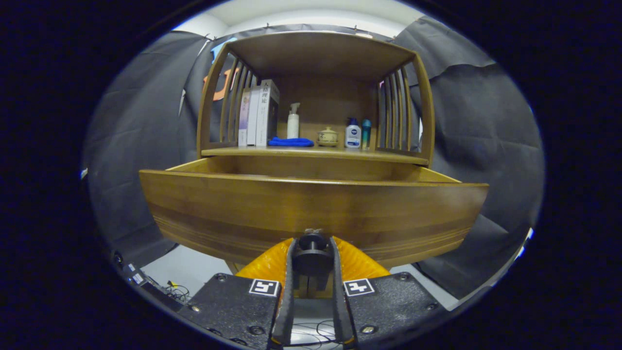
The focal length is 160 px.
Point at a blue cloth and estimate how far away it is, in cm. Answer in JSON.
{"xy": [294, 142], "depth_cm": 48.6}
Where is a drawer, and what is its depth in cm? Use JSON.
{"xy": [232, 203], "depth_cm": 14.0}
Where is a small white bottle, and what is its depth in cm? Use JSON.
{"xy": [292, 119], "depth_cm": 55.8}
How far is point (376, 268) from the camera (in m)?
0.078
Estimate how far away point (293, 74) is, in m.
0.523
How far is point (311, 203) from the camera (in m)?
0.142
